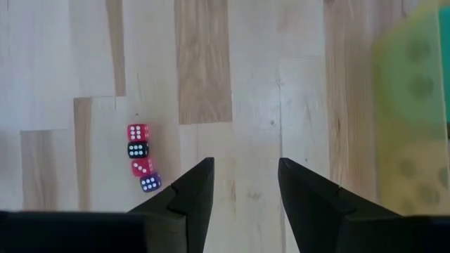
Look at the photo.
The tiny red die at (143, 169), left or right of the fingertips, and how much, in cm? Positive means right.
-7.8
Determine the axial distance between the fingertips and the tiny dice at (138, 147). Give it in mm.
71
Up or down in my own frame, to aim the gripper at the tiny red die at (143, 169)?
down
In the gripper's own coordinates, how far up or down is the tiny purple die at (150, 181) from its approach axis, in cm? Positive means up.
-5.0
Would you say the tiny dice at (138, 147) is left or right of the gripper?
left
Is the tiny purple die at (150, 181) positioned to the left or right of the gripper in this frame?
left
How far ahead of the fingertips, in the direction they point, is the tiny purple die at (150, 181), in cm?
6.3
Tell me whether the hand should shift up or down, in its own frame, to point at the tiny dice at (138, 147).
down
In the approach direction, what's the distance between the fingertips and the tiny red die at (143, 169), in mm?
66
